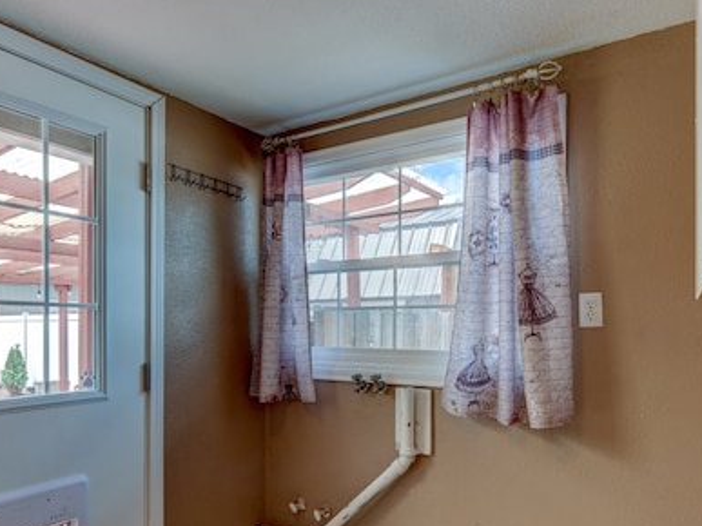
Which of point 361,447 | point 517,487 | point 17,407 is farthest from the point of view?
point 361,447

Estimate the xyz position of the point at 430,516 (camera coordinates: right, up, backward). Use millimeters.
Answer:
(322, -1032, -1997)

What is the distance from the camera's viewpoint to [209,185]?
2301mm

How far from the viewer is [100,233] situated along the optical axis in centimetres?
184

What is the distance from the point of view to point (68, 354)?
1704 millimetres

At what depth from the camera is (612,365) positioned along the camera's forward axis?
5.73 ft

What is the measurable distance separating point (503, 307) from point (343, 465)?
3.32 feet

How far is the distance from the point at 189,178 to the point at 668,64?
68.8 inches

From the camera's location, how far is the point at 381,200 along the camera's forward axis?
2.34 meters

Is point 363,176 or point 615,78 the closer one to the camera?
point 615,78

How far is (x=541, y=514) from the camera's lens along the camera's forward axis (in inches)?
70.8

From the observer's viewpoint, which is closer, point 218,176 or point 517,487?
point 517,487

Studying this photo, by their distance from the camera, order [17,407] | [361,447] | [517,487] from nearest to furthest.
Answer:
[17,407], [517,487], [361,447]

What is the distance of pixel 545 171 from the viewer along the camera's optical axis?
1.84 meters

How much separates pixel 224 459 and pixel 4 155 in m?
1.46

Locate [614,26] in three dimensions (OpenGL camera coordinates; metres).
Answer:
(0.82, 0.73, -1.80)

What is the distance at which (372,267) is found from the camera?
2.32 m

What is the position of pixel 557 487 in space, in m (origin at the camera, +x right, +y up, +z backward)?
(0.73, -0.80, -1.78)

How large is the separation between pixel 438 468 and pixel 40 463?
1450 mm

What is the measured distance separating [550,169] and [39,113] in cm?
170

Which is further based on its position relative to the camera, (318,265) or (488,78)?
(318,265)

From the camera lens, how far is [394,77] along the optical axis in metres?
2.10

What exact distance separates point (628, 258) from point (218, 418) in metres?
1.72
